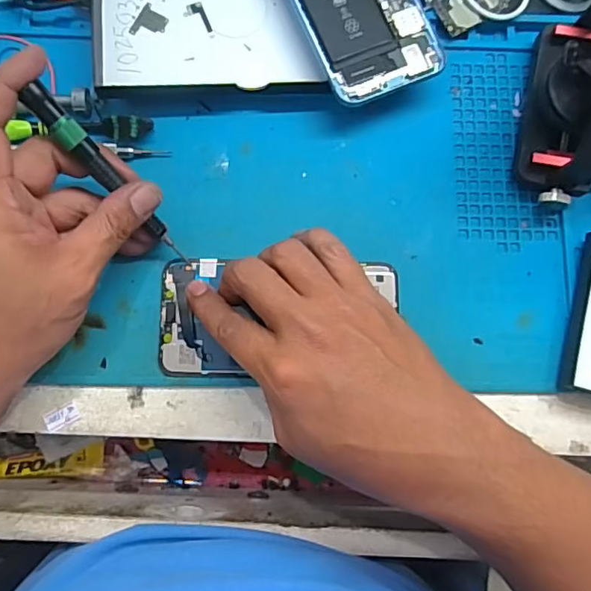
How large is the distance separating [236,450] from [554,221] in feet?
0.92

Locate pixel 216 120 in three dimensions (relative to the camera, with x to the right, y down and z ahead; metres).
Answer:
(-0.052, -0.116, 0.345)

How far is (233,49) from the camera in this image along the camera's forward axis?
34.0cm

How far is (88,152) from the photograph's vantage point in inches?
11.13

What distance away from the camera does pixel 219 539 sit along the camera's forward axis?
1.090 ft

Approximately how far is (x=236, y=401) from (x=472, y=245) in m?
0.18

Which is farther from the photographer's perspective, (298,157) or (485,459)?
(298,157)

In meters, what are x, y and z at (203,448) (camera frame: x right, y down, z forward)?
(-0.072, 0.117, 0.424)

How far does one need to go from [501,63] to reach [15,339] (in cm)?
35.0

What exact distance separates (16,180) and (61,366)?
12.0 cm

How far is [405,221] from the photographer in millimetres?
352

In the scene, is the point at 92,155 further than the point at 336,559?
No

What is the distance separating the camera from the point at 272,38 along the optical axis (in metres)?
0.34

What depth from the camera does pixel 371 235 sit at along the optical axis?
0.35 metres

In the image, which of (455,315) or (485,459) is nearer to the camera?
(485,459)

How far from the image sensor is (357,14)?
328 mm

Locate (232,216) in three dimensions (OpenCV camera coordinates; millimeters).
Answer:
(-41, -52, 345)

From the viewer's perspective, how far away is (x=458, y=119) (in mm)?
363

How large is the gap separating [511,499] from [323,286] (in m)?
0.13

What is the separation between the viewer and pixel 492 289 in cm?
35.2

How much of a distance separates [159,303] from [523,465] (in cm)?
21.5
